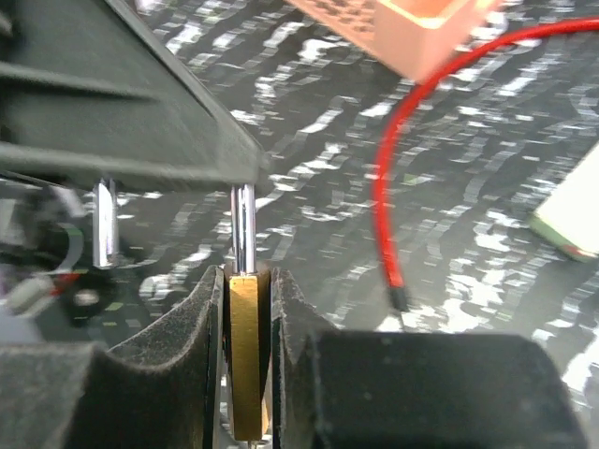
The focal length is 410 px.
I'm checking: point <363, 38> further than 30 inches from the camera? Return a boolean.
False

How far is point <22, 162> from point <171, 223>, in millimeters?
About 384 millimeters

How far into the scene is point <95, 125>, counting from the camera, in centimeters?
About 11.1 centimeters

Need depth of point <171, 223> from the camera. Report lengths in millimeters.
About 479 millimeters

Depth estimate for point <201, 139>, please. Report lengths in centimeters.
About 11.3 centimeters

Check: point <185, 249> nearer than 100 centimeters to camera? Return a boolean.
True

